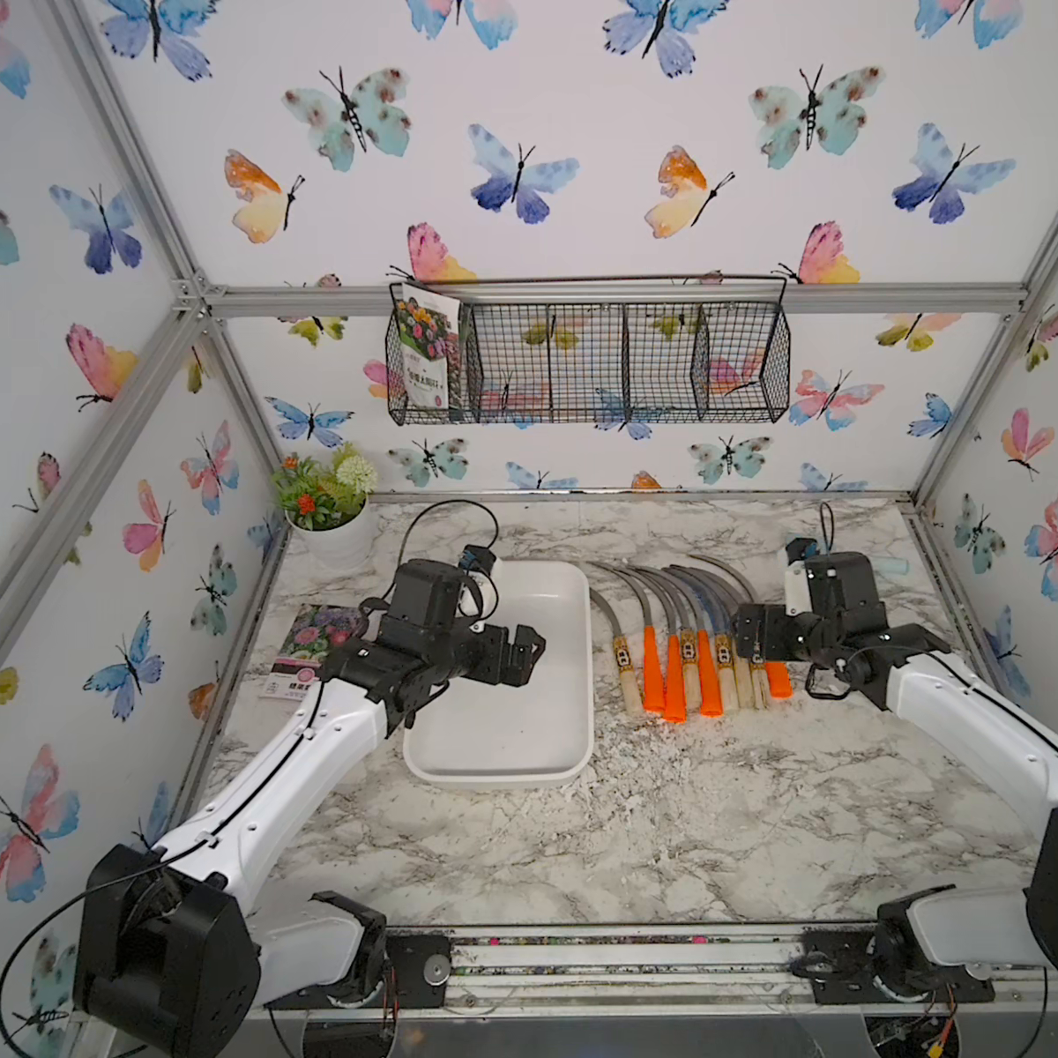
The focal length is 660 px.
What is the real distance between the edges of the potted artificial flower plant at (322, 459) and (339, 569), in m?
0.184
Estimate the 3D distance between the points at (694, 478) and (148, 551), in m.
0.890
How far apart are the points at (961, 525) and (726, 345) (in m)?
0.548
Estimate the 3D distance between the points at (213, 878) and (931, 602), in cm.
106.2
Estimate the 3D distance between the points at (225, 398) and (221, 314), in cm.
15.0
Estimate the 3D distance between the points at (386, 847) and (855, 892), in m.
0.584
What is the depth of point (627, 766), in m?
0.910
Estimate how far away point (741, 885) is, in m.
0.818
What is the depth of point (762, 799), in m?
0.885
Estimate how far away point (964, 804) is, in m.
0.878
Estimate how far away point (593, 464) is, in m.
1.241
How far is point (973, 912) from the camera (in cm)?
56.8
